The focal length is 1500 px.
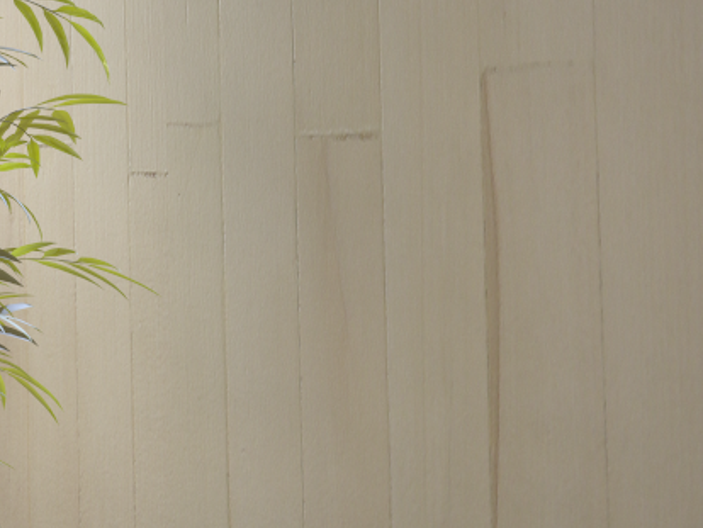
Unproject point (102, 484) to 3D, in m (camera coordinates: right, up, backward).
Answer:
(-0.43, -0.38, -2.63)

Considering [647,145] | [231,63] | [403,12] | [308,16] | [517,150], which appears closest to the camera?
[647,145]

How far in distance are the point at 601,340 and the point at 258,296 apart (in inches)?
25.3

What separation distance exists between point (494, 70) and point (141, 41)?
0.80 m

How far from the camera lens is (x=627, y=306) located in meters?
1.75

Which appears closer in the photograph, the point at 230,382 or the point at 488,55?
the point at 488,55

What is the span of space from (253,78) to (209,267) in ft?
1.03

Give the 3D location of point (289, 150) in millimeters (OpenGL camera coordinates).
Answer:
(-90, 165, -2187)

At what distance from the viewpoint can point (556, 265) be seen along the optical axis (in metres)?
1.83

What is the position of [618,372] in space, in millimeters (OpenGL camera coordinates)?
(303, -121, -1771)

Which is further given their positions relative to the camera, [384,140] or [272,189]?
[272,189]

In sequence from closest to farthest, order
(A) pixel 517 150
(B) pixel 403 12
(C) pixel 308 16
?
(A) pixel 517 150
(B) pixel 403 12
(C) pixel 308 16

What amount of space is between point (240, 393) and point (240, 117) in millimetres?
418

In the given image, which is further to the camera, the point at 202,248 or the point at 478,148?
the point at 202,248

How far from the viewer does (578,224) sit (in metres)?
1.80

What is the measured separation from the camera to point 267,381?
2.26 meters

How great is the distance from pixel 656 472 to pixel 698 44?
1.57 feet

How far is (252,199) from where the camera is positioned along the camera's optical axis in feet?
7.42

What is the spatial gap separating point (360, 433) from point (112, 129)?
0.75 metres

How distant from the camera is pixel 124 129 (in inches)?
99.0

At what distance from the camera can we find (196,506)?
7.95ft

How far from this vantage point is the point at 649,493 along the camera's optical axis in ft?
5.76

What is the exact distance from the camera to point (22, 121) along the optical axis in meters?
2.32
